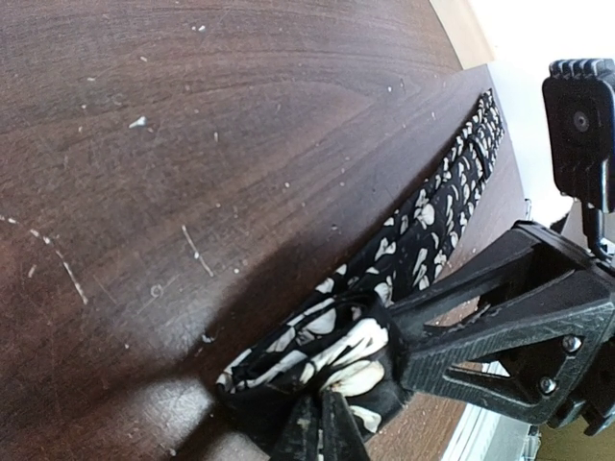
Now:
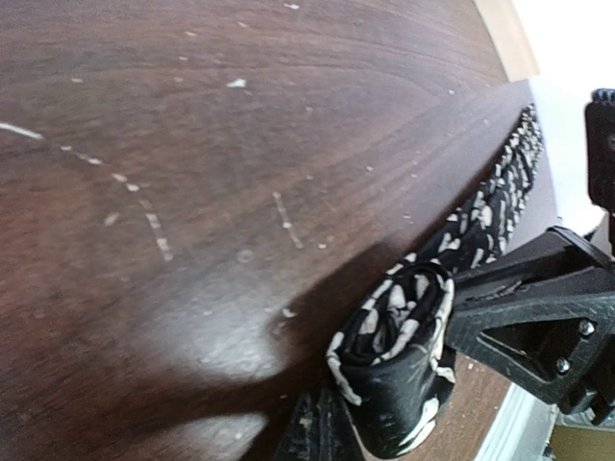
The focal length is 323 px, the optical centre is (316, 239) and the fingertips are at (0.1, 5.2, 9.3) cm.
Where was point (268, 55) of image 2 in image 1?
[171, 86]
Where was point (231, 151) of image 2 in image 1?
[135, 191]
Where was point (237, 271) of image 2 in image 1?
[151, 305]
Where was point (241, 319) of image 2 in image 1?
[159, 349]
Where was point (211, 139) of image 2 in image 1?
[115, 183]
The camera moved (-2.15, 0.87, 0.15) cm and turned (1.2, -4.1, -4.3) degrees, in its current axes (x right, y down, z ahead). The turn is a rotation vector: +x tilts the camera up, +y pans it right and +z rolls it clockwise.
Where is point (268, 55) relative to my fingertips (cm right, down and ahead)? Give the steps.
In image 1: (171, 86)
Lens distortion: too large to triangulate
Depth ≈ 9.3 cm
Right of the camera ≈ -1.6 cm
Down from the camera ≈ -6.0 cm
Offset = (right, down, depth) - fingertips = (-1.6, -6.0, 9.3) - (0.1, 5.2, 9.3) = (-1.7, -11.2, 0.0) cm
Would closing now pinch that exact spot? no
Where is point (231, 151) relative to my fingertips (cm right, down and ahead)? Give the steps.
In image 1: (135, 191)
Lens distortion: too large to triangulate
Depth ≈ 8.4 cm
Right of the camera = (x - centre x) · depth / focal length = (231 - 316) · 8.4 / 323 = -2.2 cm
Down from the camera = (y - centre y) · depth / focal length = (151 - 239) · 8.4 / 323 = -2.3 cm
Offset = (right, down, depth) - fingertips = (-2.2, -2.3, 8.4) - (0.1, 5.2, 9.3) = (-2.3, -7.5, -0.9) cm
Would closing now pinch that exact spot? no
